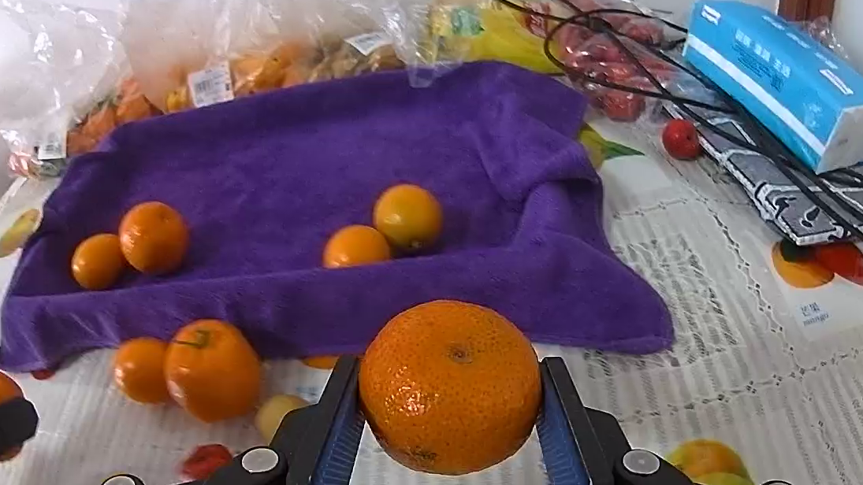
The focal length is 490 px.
Any idea how wide the large orange near (448,376) is? Tell me briefly.
The large orange near (448,376): about 3.9 centimetres.
Where along the depth axis is the large orange near (448,376), counting from the camera? Tell me briefly.
Approximately 9.8 centimetres.
Camera-wise, the purple towel or the smaller orange near (355,245), which is closer? Answer in a sentence.
That would be the smaller orange.
